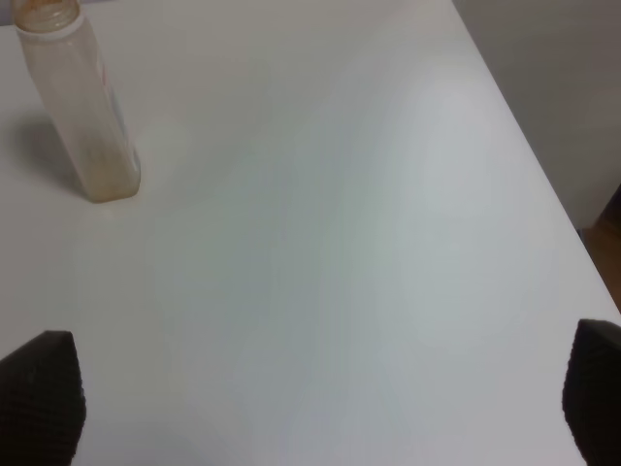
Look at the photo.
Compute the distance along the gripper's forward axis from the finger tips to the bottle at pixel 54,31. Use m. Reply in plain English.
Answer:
In the pointing direction, the distance still to close between the jaws and the bottle at pixel 54,31 is 0.28 meters.
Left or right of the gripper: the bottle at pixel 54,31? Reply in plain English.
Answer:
Relative to the end effector, the bottle at pixel 54,31 falls on the left.
